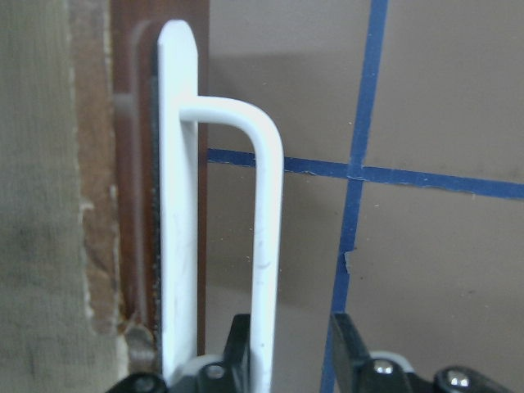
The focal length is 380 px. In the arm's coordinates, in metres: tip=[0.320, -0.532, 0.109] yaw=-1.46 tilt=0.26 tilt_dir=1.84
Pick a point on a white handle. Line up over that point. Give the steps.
White handle: pixel (182, 108)
Going straight down, the gripper lands at: (292, 334)
Offset right in the picture ≈ -0.028 m
Offset up in the picture ≈ 0.093 m
Picture right, in the arm's axes = (cos(yaw), sin(yaw)) = (cos(-1.46), sin(-1.46)) = (0.111, -0.994)
Picture up, in the arm's axes = (-sin(yaw), cos(yaw)) = (0.994, 0.111)
Move = offset right * picture right + offset up * picture up = -0.028 * (0.111, -0.994) + 0.093 * (0.994, 0.111) = (0.089, 0.038) m
Goal = tip + move = (0.320, -0.532) + (0.089, 0.038) = (0.409, -0.494) m
Distance to move = sqrt(0.089^2 + 0.038^2) = 0.097 m
Lined up before the move (within 0.02 m)? 0.097 >= 0.02, so no
